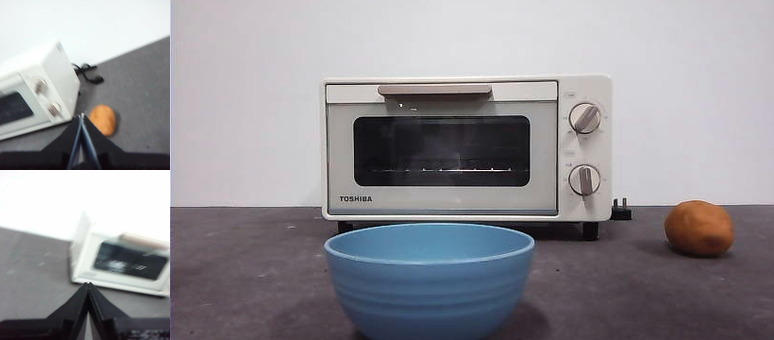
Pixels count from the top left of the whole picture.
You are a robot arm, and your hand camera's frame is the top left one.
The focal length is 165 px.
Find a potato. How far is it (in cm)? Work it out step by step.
Pixel: (105, 119)
Opposite edges: (94, 107), (116, 130)
Span in pixels = √((116 − 94)² + (130 − 107)²) = 32 px
Real span ≈ 7.6 cm
Distance from the camera = focal length × real span / span in pixels = 165 × 7.6 / 32 = 39.2 cm
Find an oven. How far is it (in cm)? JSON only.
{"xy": [17, 102], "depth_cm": 45.0}
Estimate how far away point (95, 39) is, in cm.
75.3
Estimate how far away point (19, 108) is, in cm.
46.0
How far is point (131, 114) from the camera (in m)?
0.42
